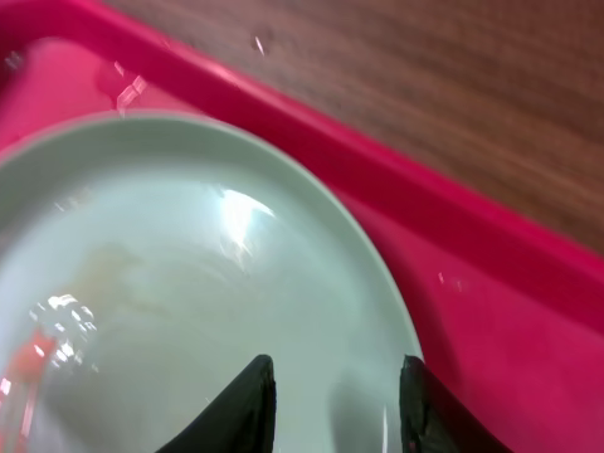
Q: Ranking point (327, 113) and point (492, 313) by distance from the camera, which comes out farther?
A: Point (327, 113).
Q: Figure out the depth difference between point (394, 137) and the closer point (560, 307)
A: 2.6 cm.
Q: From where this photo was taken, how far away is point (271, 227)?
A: 12.8 cm.
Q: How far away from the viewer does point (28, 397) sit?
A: 14.0 cm.
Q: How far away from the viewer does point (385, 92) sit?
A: 13.5 cm.
